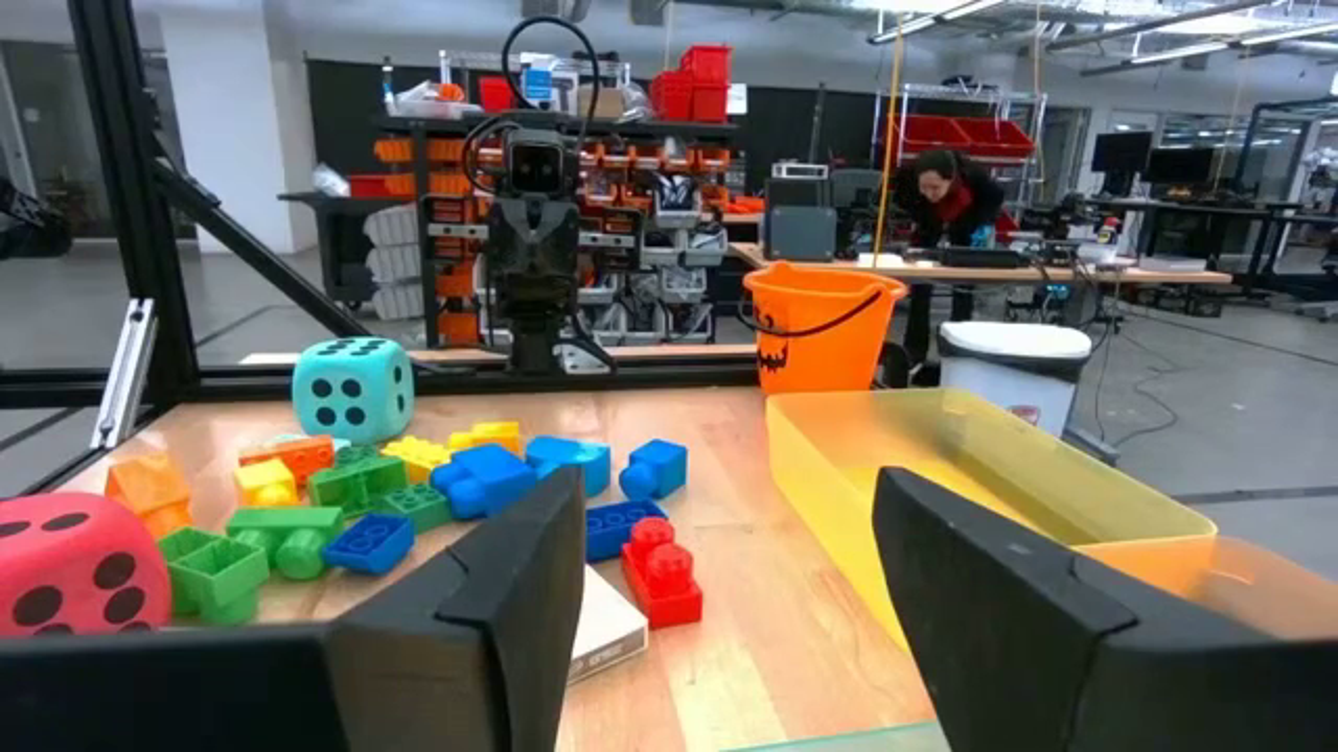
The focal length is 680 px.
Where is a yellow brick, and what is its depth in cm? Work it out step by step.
Location: (266, 487)
Edges: (237, 482), (293, 482)
Apparent size = 293 - 237 = 56 px
Physical size ≈ 3.6 cm
Distance = focal length × physical size / apparent size = 680 × 3.6 / 56 = 43.7 cm
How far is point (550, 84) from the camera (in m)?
2.180
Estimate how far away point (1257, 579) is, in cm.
33.8
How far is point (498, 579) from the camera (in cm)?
6.8
